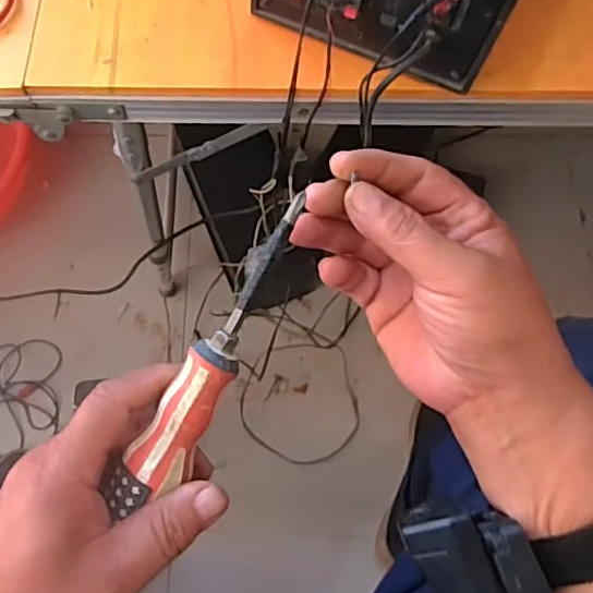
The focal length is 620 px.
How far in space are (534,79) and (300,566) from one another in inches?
25.88

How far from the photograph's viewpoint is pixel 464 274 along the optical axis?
0.274 metres

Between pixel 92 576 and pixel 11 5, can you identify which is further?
pixel 11 5

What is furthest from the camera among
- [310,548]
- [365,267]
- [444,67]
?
[310,548]

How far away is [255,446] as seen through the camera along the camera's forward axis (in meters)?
0.880

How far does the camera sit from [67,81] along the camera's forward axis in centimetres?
40.9

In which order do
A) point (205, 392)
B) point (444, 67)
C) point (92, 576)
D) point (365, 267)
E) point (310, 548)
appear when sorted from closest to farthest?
point (92, 576) → point (205, 392) → point (365, 267) → point (444, 67) → point (310, 548)

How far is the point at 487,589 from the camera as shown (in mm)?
289

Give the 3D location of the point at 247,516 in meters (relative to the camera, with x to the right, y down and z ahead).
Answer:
(-0.069, 0.284, 0.853)

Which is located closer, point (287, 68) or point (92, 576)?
point (92, 576)

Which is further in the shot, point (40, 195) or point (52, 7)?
point (40, 195)

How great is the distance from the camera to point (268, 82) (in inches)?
16.74

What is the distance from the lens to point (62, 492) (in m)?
0.257

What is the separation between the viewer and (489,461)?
304 millimetres

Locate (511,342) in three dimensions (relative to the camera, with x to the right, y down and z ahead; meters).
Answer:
(0.088, 0.018, 0.280)

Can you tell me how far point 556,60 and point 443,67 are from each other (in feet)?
0.325

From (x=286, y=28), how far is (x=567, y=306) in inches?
29.94

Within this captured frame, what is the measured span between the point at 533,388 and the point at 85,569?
199mm

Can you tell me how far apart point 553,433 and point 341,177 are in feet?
0.464

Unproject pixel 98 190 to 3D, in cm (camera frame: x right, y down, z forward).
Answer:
(-32.0, -17.1, 95.8)

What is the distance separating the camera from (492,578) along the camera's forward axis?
11.38 inches

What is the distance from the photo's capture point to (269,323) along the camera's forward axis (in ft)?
3.002

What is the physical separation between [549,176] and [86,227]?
28.67 inches
